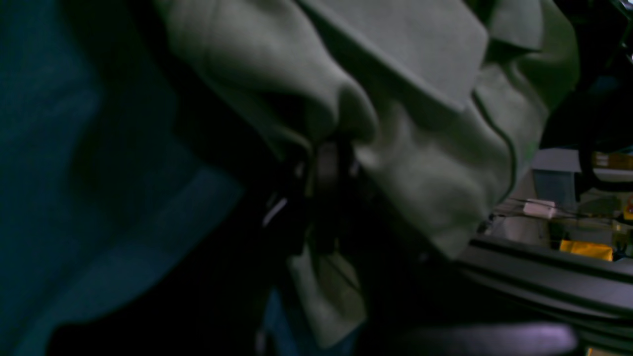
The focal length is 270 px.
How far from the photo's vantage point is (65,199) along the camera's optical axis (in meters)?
0.09

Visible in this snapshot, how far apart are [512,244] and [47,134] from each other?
1.169 ft

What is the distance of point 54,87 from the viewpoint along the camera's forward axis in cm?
8.0

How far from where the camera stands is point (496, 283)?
0.852ft

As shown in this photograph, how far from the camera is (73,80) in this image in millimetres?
83

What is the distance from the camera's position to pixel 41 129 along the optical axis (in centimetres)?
7.9

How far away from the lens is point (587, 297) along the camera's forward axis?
21.4 cm

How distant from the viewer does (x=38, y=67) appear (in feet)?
0.25

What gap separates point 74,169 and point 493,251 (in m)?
0.34

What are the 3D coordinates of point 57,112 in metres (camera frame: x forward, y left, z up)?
(0.082, 0.082, 0.021)

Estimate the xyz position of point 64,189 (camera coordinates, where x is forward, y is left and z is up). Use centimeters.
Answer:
(8.5, 8.3, -0.3)

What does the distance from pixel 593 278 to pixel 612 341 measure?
48 millimetres

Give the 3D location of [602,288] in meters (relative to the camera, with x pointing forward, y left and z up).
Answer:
(0.215, -0.231, -0.088)

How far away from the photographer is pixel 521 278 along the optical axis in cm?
24.9

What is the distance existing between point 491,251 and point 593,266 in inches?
3.09

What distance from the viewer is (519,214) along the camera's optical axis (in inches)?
66.63
